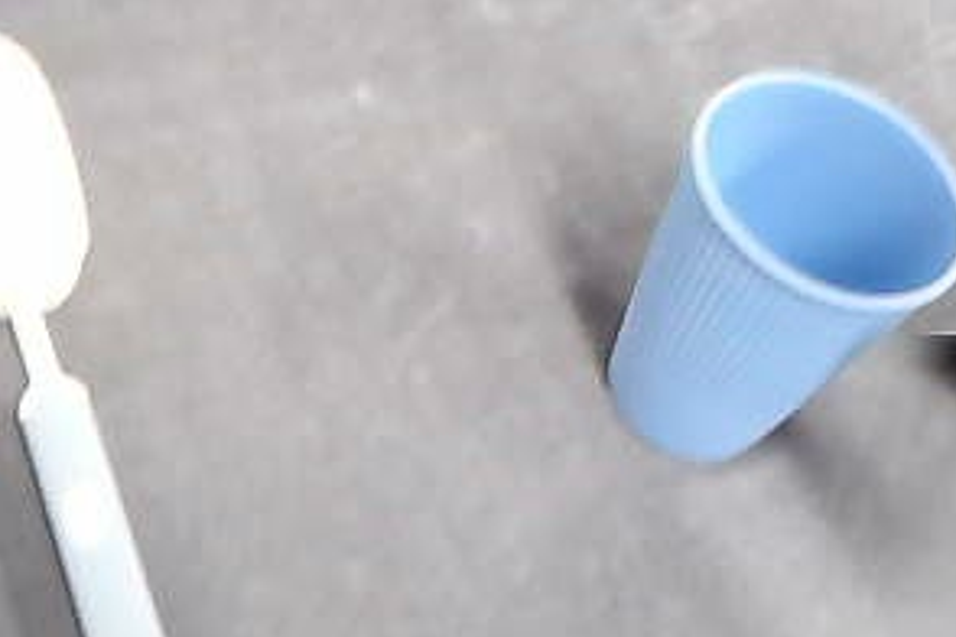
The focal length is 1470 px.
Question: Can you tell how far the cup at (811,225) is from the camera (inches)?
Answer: 18 inches.

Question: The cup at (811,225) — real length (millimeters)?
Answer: 115 millimeters.

